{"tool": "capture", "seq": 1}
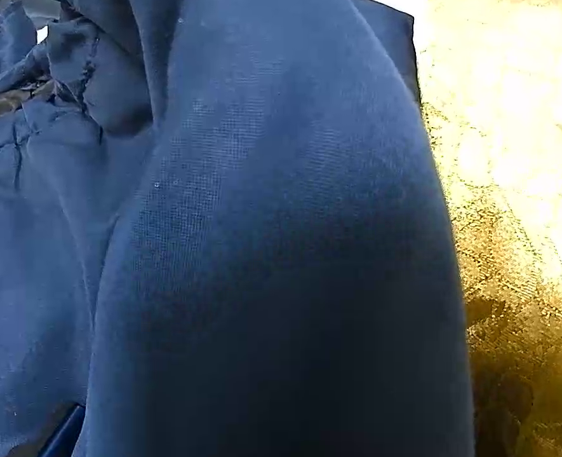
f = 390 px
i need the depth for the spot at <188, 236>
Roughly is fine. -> Close to 66 millimeters.
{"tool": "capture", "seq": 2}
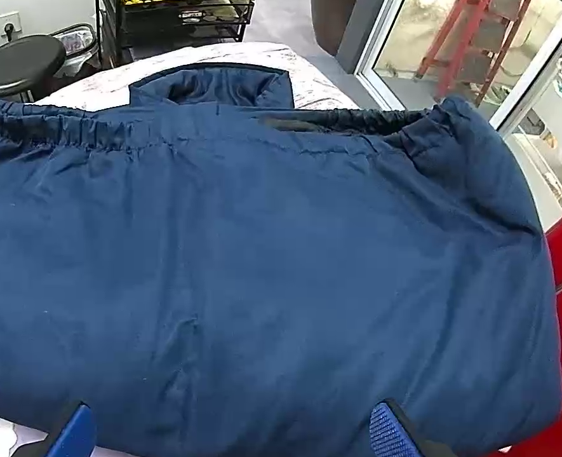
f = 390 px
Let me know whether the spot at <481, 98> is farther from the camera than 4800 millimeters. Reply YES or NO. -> NO.
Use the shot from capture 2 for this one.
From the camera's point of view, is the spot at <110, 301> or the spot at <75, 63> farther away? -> I'd go with the spot at <75, 63>.
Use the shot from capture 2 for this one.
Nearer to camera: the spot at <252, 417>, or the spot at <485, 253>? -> The closer one is the spot at <252, 417>.
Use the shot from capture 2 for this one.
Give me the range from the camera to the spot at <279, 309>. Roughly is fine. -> About 205 millimeters from the camera.
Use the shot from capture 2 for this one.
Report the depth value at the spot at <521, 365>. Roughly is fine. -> Roughly 202 millimeters.
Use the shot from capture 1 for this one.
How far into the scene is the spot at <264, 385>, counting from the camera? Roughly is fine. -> Depth: 63 millimeters.
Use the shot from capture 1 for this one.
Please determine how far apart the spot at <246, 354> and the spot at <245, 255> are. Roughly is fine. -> I'd say 17 millimeters.
